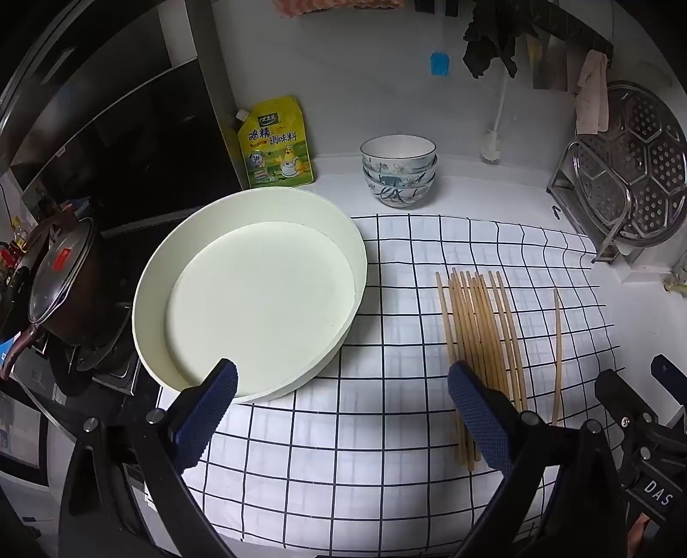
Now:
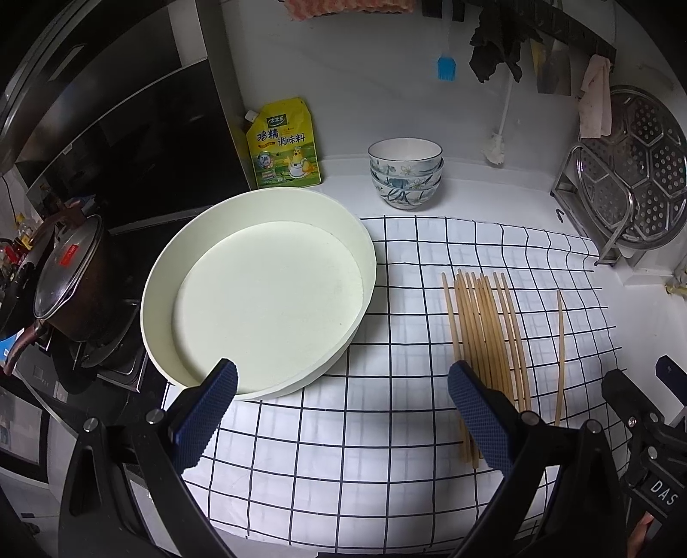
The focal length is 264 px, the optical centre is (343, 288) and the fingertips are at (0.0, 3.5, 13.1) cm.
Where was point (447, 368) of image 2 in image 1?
[443, 369]
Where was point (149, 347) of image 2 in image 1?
[141, 350]
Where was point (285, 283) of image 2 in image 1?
[277, 284]
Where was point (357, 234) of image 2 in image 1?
[348, 234]
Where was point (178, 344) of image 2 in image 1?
[171, 347]
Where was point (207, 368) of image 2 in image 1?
[201, 371]
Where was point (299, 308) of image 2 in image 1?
[291, 309]
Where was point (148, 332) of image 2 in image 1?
[140, 335]
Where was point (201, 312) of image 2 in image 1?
[193, 315]
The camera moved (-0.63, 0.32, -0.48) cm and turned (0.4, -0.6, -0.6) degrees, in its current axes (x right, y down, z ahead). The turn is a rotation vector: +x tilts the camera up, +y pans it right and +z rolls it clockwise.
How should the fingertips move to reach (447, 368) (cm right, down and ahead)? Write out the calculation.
Same point in image 1: (443, 369)
Lens distortion: small
Corrected for the turn = (443, 369) rotated by (-0.4, 0.6, 0.6) degrees = (446, 372)
Parallax in y = 372 − 368 = 4 px, too small to triangulate
Depth by eye ≈ 27.5 cm
Right of the camera ≈ 11.8 cm
Down from the camera ≈ 9.1 cm
Offset = (right, down, depth) − fingertips = (11.8, 9.1, 27.5) − (0.0, 3.5, 13.1) = (11.8, 5.6, 14.4) cm
Between the fingers? no
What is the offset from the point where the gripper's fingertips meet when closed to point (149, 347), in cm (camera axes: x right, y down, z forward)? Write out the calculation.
Same point in image 1: (141, 350)
Lens distortion: too large to triangulate
Depth by eye ≈ 22.5 cm
Right of the camera ≈ -21.1 cm
Down from the camera ≈ 6.4 cm
Offset = (right, down, depth) − fingertips = (-21.1, 6.4, 22.5) − (0.0, 3.5, 13.1) = (-21.1, 2.9, 9.4) cm
Between the fingers? no
